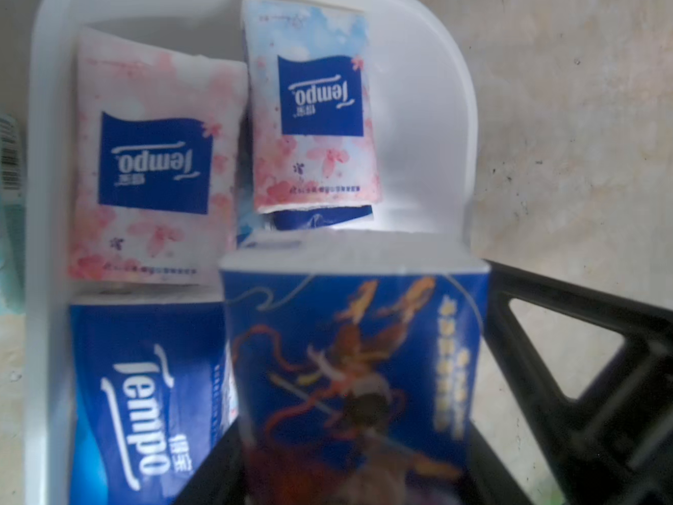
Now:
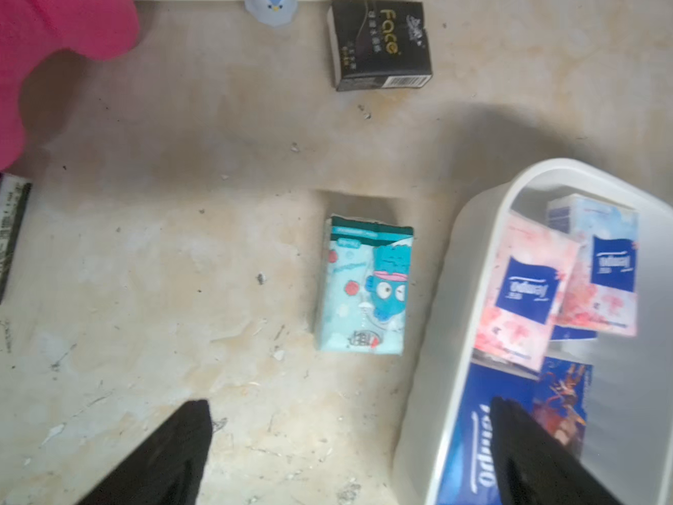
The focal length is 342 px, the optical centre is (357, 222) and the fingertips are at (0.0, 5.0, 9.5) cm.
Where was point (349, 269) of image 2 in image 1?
out of view
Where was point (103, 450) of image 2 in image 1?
out of view
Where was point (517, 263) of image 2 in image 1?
[120, 123]
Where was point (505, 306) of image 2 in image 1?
[119, 200]
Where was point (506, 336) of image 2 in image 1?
[139, 248]
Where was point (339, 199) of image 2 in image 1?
out of view
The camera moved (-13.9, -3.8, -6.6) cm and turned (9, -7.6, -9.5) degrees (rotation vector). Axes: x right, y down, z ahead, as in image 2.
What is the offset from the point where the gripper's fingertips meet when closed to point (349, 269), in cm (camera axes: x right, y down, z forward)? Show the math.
Match in image 1: out of view, so can't triangulate
Depth ≈ 19.7 cm
Right of the camera ≈ -0.5 cm
Down from the camera ≈ 2.5 cm
From the fingertips = (right, down, depth) − fingertips = (-0.5, 2.5, 19.7) − (0.0, 5.0, 9.5) = (-0.5, -2.5, 10.2) cm
Between the fingers? no
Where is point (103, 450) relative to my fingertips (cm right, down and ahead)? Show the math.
Match in image 1: out of view, so can't triangulate
Depth ≈ 18.8 cm
Right of the camera ≈ -14.0 cm
Down from the camera ≈ 11.8 cm
From the fingertips = (right, down, depth) − fingertips = (-14.0, 11.8, 18.8) − (0.0, 5.0, 9.5) = (-14.0, 6.8, 9.3) cm
Between the fingers? no
